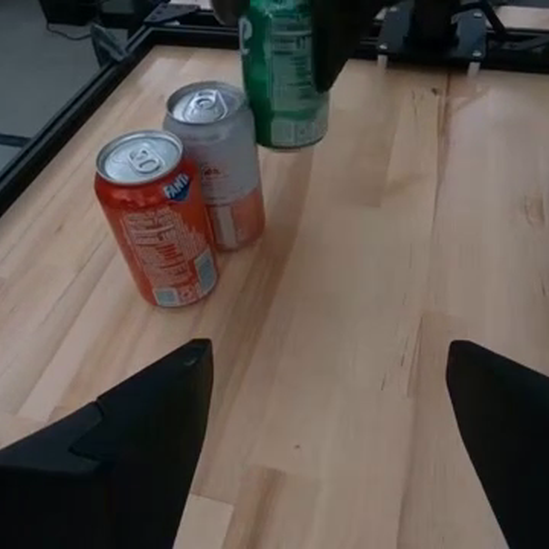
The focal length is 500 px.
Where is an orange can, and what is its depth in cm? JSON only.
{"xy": [157, 220], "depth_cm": 30.3}
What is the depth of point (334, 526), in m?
0.28
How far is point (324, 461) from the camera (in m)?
0.30
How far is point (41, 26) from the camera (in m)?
2.78
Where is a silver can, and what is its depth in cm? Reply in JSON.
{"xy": [214, 165], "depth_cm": 34.9}
